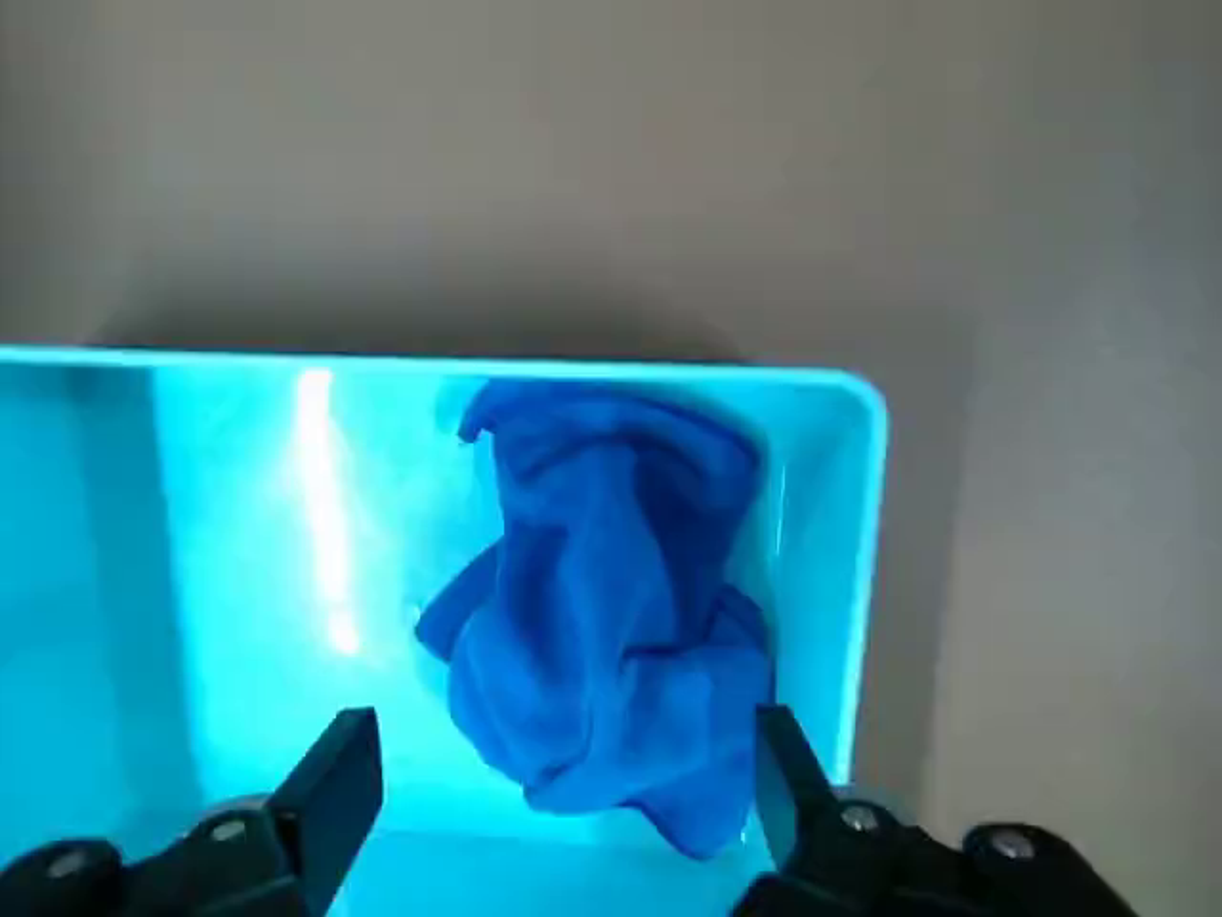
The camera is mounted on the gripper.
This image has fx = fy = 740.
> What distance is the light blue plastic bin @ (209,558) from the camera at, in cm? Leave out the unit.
32.4
